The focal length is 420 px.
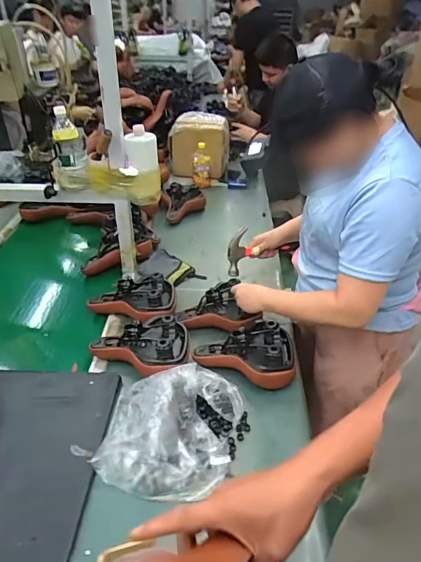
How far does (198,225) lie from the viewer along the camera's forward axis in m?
1.752

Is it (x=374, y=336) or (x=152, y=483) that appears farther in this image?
(x=374, y=336)

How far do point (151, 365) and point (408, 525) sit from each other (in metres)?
0.789

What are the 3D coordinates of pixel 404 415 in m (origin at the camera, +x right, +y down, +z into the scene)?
(0.133, 0.092, 0.290)

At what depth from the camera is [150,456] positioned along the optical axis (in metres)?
0.812

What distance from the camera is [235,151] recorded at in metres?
2.399

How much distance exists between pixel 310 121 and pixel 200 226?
3.247ft

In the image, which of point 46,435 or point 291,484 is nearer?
point 291,484

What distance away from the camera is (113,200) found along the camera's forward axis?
127.9cm

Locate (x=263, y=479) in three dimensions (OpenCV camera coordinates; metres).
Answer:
(0.053, 0.200, 0.426)

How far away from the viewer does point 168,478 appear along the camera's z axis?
0.800 meters

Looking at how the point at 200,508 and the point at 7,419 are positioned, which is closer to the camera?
the point at 200,508

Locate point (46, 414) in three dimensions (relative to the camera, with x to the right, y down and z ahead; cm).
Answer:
(-36.1, 29.3, 93.0)

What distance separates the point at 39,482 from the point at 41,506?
48 mm

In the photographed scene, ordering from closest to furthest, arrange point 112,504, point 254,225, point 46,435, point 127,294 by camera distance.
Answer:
point 112,504 < point 46,435 < point 127,294 < point 254,225

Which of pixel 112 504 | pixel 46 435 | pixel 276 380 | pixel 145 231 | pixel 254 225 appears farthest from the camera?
pixel 254 225

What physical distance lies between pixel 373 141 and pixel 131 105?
56.02 inches

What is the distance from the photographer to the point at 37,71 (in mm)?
2427

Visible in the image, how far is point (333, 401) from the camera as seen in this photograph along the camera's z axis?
3.545 feet

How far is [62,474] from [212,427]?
12.31 inches

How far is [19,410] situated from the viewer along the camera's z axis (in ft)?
3.092

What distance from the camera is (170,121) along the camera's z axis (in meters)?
2.109

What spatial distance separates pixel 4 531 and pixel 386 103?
1078 millimetres
